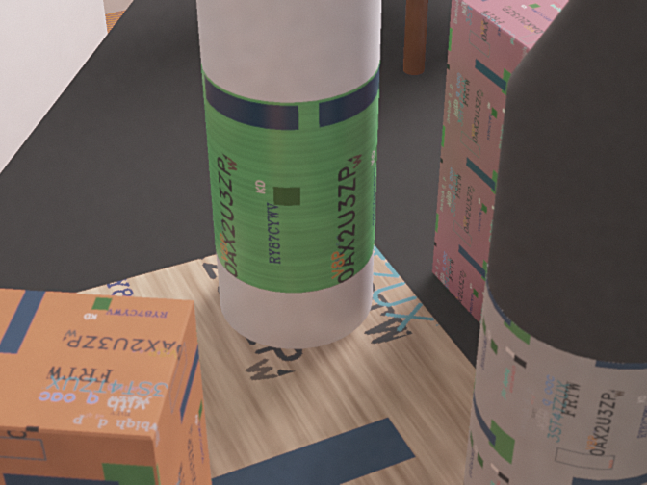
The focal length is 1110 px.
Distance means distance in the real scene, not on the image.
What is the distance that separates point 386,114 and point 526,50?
304mm

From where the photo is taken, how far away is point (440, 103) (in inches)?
32.36

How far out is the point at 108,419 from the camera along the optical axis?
323 mm

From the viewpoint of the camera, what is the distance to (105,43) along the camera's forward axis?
2.947 feet

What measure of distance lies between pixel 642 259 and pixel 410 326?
11.15 inches

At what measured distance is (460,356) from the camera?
1.984 ft

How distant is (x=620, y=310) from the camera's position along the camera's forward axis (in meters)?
0.363

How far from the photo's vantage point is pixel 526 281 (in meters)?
0.378

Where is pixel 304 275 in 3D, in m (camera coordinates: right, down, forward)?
(-0.010, 0.017, 0.579)

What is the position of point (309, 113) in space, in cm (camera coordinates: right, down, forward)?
(-0.7, -6.1, 52.1)

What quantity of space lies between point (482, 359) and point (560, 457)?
0.153ft

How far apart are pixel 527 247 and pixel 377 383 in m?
0.233

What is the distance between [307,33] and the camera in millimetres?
496

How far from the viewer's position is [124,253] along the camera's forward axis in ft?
2.228

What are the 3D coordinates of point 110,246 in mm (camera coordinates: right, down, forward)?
(-131, 3, 684)

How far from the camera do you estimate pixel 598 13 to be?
1.092 feet

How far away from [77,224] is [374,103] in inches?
9.58
